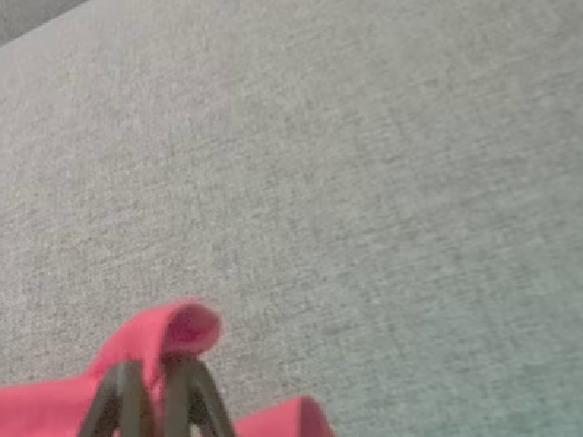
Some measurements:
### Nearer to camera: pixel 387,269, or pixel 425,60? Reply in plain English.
Should be pixel 387,269.

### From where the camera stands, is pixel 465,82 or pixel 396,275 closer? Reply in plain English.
It looks like pixel 396,275 is nearer.

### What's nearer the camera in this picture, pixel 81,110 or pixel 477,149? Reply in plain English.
It looks like pixel 477,149 is nearer.

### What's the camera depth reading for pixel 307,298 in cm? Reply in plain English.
About 16.2cm from the camera.

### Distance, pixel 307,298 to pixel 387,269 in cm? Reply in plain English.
They're about 1.8cm apart.

